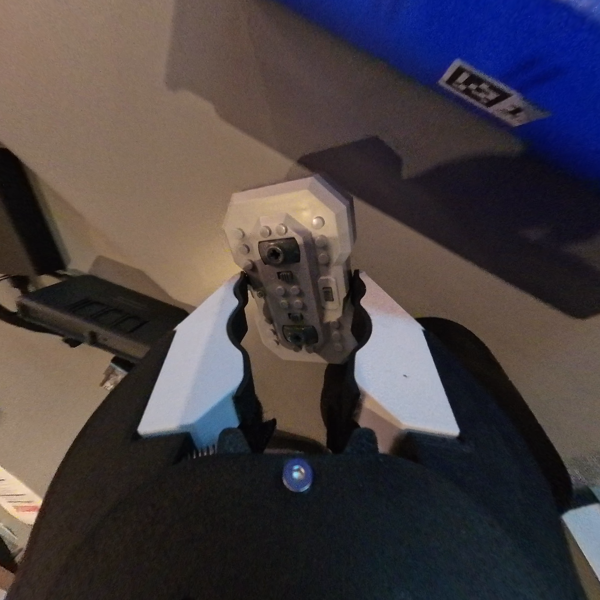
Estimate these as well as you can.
What distance is point column 170, row 69 from the camera at? Tell me briefly.

146 mm, roughly.

depth from camera for point column 277, row 398
Tell me briefly.

Looks like 250 mm.

I want the depth gap: how far behind point column 457, row 487 is point column 565, row 410? Tell me briefly.

Roughly 134 mm.

Under 400 mm from the camera, point column 77, row 232?

yes

Next: point column 375, row 372 or point column 330, row 351, which is closer to the camera? Tell me briefly.

Point column 375, row 372 is in front.

Not the pixel distance, the real one: how far is point column 277, row 398 from point column 330, row 351? Tell me briefly.

Best guess: 132 mm.

Not the pixel distance, the real one: how far is point column 457, row 487 from point column 565, row 410? Tell me briefly.

Close to 215 mm.

